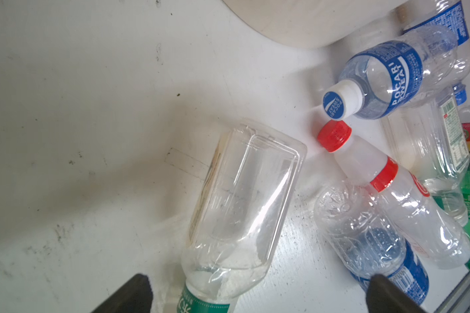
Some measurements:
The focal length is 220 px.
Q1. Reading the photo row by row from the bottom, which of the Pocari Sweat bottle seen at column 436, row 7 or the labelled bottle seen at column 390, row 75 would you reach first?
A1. the labelled bottle

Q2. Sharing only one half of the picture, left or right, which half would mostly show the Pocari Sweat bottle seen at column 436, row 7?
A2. right

